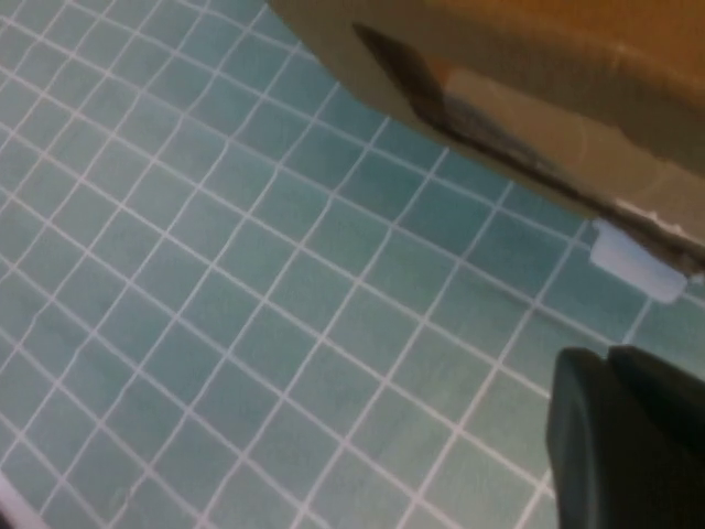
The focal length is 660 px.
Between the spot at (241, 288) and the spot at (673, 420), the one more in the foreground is the spot at (673, 420).
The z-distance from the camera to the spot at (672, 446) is 79 millimetres.
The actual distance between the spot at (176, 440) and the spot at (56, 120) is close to 299 millimetres.
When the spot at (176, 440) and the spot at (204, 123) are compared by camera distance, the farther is the spot at (204, 123).
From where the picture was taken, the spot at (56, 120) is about 550 millimetres away.
